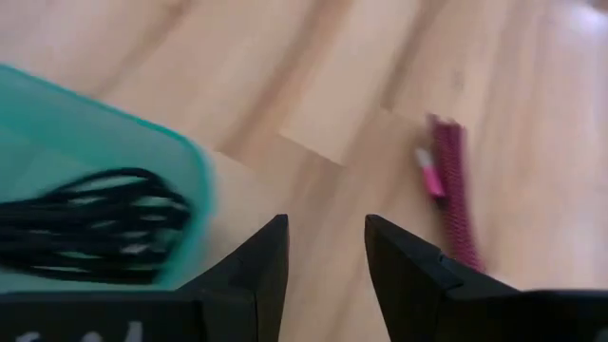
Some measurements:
**Who's farther from the camera here, the surface at x=151, y=279 or the surface at x=483, y=74?**
The surface at x=483, y=74

**Is it the case that the surface at x=121, y=63 is closer to the camera than the surface at x=93, y=212?**
No

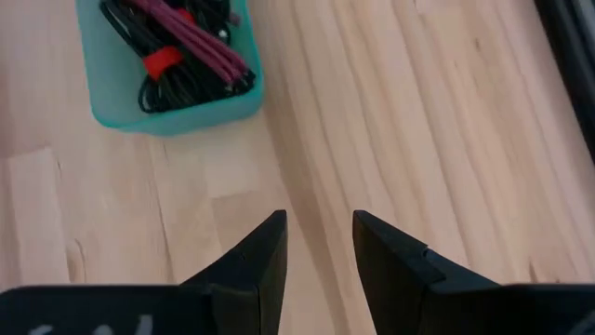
**Who's farther from the camera here, the surface at x=342, y=307 or the surface at x=387, y=299?**
The surface at x=342, y=307

